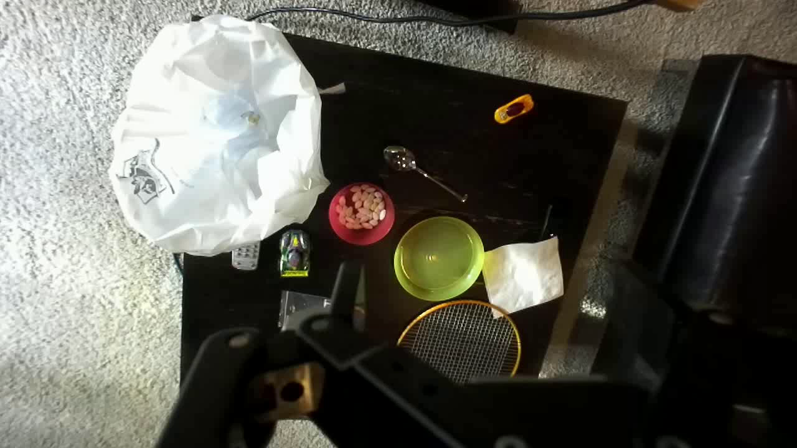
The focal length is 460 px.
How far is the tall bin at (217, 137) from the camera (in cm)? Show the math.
Real size ≈ 25.6 cm
Edges: (113, 144), (320, 125)
Apparent size = √((320 − 113)² + (144 − 125)²) = 208 px
Distance from the camera = focal length × real size / apparent size = 460 × 25.6 / 208 = 56.6 cm
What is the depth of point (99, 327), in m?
1.380
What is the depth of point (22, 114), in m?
1.166
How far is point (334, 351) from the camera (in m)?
0.105
